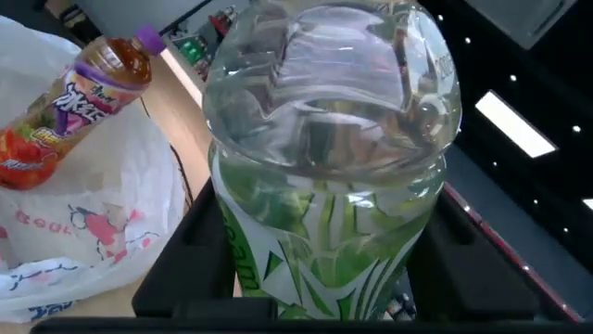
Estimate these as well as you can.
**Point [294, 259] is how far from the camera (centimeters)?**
Approximately 7.9 centimeters.

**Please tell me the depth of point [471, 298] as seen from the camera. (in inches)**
Approximately 2.5 inches.

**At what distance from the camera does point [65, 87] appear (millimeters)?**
Approximately 299 millimeters.

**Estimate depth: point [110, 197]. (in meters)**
Approximately 0.428 meters.

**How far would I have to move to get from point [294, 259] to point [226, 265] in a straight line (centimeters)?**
Approximately 1.9 centimeters.

